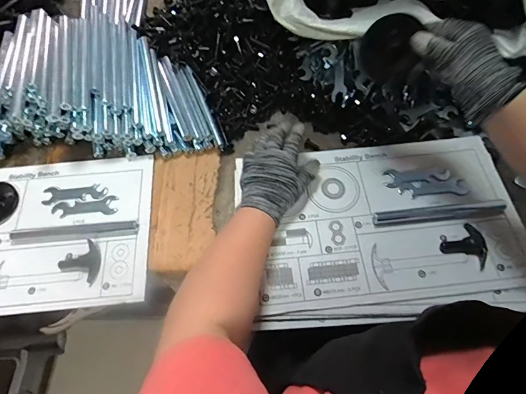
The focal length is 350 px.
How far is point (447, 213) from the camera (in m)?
0.467
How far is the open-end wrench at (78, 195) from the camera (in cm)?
52.2
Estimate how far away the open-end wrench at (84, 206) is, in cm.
51.4
